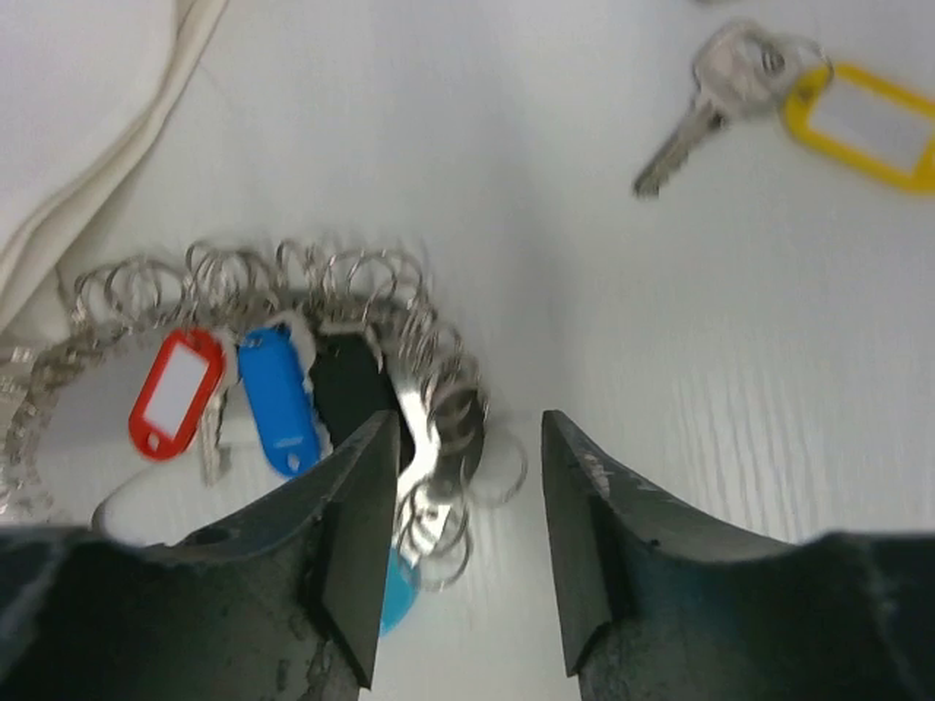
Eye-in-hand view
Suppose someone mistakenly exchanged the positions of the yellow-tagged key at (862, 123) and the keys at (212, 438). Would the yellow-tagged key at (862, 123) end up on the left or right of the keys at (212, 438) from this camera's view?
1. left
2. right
1
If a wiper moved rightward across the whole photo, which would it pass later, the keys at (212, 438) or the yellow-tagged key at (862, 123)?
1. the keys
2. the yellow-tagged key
2
